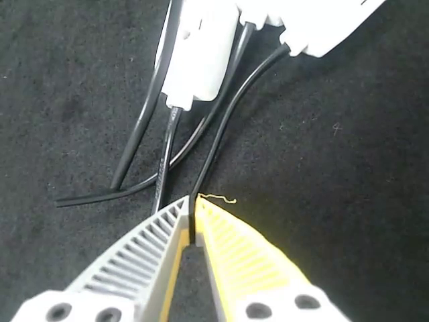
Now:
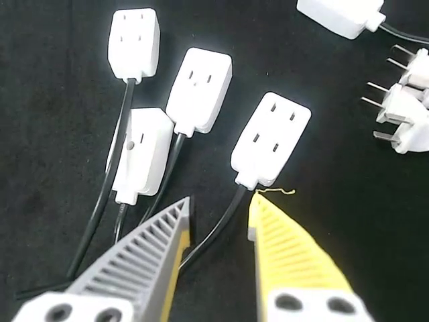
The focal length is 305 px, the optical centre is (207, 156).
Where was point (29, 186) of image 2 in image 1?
[66, 89]
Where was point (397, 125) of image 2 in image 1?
out of view
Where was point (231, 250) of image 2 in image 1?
[304, 172]
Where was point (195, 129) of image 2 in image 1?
[267, 21]
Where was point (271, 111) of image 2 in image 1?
out of view
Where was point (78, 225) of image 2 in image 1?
[122, 134]
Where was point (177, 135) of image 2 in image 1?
[243, 26]
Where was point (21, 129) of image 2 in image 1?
[55, 22]
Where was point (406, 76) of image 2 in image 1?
out of view
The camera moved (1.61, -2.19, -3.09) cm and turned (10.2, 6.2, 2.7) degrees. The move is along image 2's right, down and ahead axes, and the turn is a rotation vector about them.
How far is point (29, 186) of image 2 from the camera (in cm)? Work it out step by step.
Match in image 1: (66, 89)
Lens distortion: small
Corrected for the turn = (66, 89) rotated by (-10.2, -6.2, -2.7) degrees = (25, 150)
Shift in y = 150 - 186 = -36 px
Pixels from centre = 150 - 156 = -6 px
Depth = (focal length * move down - pixels from centre * move ahead) / shift = (305 * (-2.19) - (-6) * (-3.09)) / (-36) = (-667.95 - 18.54) / (-36) = -686.49 / (-36) = 19.1 cm
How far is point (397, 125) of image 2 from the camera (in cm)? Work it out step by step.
Match in image 1: out of view, so can't triangulate
Estimated depth: about 18.5 cm
